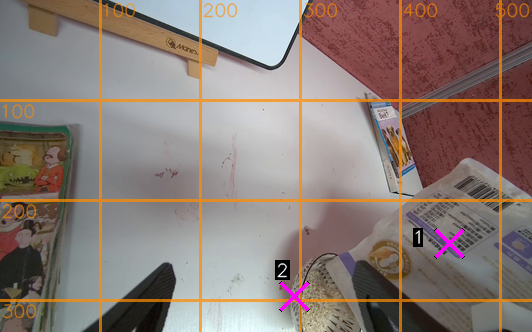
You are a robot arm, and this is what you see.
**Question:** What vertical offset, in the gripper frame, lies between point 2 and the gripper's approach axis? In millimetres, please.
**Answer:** down 152 mm

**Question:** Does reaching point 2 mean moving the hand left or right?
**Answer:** right

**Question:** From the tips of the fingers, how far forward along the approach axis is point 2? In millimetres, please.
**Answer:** 75 mm

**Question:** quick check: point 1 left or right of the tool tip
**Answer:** right

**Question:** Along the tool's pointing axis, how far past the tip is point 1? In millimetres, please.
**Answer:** 72 mm

